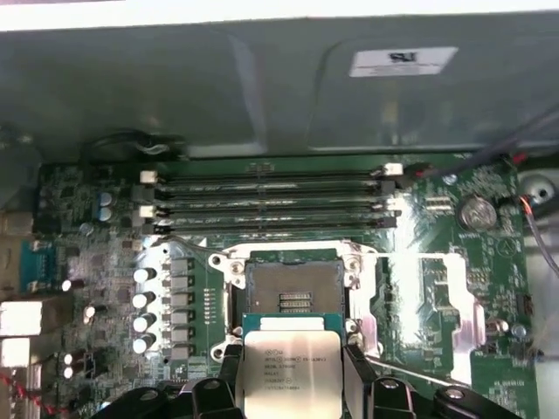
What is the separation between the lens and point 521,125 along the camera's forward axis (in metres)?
0.18

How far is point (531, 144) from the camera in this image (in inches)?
8.25

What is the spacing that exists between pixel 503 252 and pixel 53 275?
27.9 centimetres

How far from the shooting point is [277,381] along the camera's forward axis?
0.14m

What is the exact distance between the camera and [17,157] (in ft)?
0.55

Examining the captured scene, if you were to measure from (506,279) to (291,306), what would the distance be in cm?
13.4

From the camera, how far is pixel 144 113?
0.15 m

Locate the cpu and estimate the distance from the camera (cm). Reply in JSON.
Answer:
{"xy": [293, 361], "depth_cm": 14.6}

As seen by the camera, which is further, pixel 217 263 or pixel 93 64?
pixel 217 263

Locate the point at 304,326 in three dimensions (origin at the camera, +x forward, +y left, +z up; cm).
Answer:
(15.2, -1.1, -4.9)

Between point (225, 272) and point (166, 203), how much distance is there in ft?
0.18

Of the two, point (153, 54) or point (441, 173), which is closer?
point (153, 54)

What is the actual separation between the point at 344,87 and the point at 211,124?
0.07 meters

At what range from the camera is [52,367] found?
7.99 inches

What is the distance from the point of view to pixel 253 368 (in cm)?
14.6

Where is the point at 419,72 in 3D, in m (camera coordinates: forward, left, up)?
(0.117, -0.048, 0.049)

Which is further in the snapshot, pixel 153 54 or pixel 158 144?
pixel 158 144

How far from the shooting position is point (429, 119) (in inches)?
6.45
